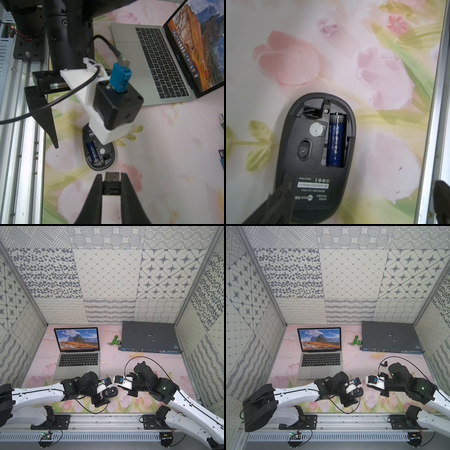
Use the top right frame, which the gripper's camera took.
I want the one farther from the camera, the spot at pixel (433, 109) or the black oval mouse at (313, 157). The spot at pixel (433, 109), by depth.
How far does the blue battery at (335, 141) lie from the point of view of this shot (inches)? Looks like 5.7 in.
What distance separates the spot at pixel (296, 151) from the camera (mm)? The spot at pixel (296, 151) sits about 137 mm away.
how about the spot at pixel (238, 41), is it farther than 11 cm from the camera Yes.
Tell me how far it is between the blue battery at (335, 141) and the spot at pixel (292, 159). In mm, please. Somewhere around 35 mm.
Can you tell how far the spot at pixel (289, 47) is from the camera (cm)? Somewhere near 18.3 cm.
